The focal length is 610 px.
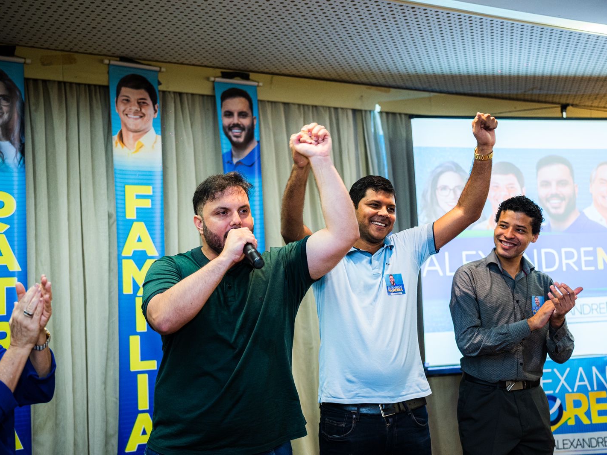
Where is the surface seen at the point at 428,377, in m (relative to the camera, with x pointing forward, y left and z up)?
(3.74, -0.77, -0.93)

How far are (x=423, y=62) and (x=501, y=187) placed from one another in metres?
0.97

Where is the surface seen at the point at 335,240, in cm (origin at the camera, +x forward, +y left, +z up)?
(182, -10, -4)

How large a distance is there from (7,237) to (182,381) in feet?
5.23

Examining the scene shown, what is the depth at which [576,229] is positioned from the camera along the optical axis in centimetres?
393

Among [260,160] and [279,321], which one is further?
[260,160]

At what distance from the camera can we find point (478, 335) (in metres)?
2.83

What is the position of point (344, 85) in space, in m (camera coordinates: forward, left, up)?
(3.90, -0.26, 0.91)

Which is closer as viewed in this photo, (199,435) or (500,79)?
(199,435)

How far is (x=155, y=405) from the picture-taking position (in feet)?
6.05

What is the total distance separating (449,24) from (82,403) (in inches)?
104

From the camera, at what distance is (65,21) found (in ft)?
9.21

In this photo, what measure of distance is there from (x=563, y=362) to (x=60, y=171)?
2.67 meters

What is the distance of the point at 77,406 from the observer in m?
3.00

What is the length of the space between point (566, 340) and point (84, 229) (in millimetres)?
2455

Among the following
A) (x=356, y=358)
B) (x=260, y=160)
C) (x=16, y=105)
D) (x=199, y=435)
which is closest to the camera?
(x=199, y=435)

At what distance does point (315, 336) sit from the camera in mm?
3642

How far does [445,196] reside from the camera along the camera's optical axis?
3823 millimetres

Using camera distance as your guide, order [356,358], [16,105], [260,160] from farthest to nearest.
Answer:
[260,160], [16,105], [356,358]

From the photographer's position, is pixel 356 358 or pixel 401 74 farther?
pixel 401 74

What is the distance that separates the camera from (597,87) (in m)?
4.12

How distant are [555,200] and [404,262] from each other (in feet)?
6.36

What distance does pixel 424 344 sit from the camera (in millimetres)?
3678
